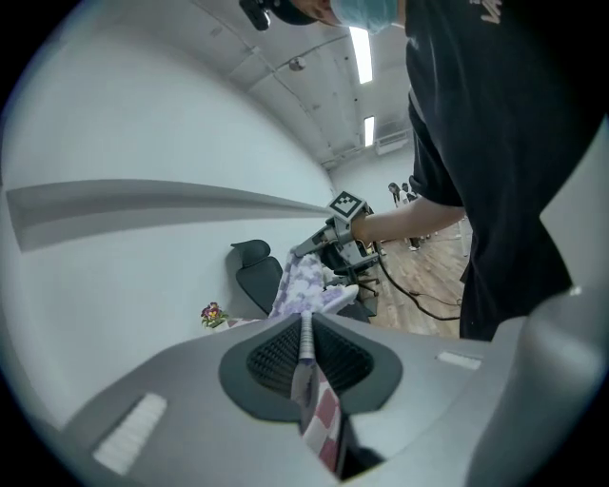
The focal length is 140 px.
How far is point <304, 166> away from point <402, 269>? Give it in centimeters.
Looks like 248 cm.

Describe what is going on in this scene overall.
A person in a dark T-shirt and a face mask stands in a white-walled room with a wood-look floor, holding a gripper device with a black-and-white square marker on it. Purple-and-white patterned fabric is near that device, and a red-and-white checked piece is at the jaws closest to the camera. Black office seating is in the background.

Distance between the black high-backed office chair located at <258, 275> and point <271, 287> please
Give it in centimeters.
It's about 12 cm.

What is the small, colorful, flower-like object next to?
It is next to the white wall, to the left of the patterned fabric.

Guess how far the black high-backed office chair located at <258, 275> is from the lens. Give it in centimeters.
Around 83 cm.

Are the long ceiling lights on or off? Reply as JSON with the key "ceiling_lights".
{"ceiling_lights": "on"}

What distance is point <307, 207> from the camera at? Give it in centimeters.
That's 219 cm.

